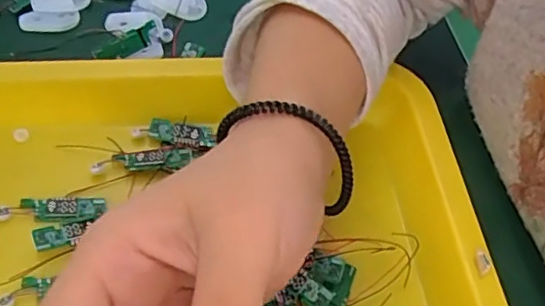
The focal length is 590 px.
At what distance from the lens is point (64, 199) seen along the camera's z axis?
0.955 feet

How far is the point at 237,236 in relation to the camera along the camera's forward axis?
0.15 m

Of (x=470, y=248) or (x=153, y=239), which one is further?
(x=470, y=248)

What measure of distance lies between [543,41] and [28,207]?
0.26 metres

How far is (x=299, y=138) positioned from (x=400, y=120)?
13.6cm

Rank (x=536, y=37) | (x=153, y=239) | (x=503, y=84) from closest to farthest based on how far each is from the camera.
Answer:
(x=153, y=239) → (x=536, y=37) → (x=503, y=84)

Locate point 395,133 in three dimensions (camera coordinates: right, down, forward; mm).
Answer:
(65, -10, 315)

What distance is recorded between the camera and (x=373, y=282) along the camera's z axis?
0.902 ft

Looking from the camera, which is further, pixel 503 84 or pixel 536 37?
pixel 503 84

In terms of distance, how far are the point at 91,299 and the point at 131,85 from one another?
0.610 ft

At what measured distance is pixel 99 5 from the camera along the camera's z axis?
0.38 meters

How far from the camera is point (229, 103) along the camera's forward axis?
1.092ft

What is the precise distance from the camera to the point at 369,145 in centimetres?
31.7

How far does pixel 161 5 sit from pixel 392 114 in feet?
0.55

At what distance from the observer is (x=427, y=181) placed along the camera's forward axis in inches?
11.96

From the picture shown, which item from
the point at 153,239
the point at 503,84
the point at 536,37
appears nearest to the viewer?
the point at 153,239

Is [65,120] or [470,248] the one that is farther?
[65,120]

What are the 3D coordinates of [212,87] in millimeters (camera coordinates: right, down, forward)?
(-34, -36, 325)

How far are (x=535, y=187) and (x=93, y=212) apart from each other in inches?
8.41

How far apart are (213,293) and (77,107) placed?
0.20 meters

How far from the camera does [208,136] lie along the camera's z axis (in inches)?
12.55

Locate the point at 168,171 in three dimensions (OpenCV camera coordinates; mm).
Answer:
(-54, 10, 303)

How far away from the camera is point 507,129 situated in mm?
303
